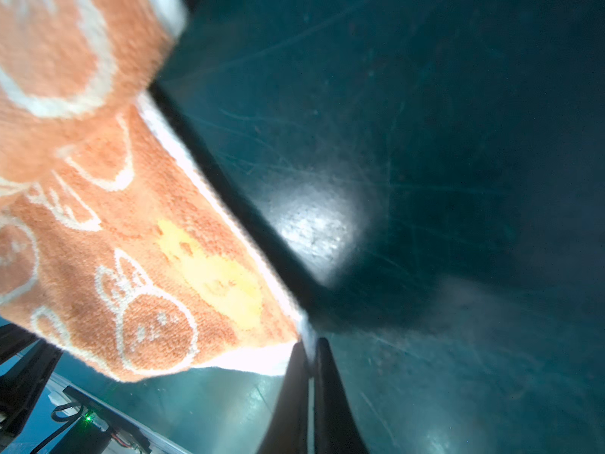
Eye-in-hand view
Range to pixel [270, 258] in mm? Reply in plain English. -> Roughly 94 millimeters.
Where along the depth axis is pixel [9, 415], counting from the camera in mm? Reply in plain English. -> Around 175 millimeters.
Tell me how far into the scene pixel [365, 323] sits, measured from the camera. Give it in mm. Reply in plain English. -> It's about 92 millimeters away.
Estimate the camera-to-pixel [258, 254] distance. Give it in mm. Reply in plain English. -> 91 millimeters from the camera.
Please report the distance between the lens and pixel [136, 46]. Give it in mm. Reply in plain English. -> Depth: 60 millimeters.
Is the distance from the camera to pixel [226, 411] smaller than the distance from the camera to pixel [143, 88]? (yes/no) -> no
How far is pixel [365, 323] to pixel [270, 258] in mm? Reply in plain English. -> I get 40 millimeters.
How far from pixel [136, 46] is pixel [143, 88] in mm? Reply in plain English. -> My estimate is 12 millimeters.
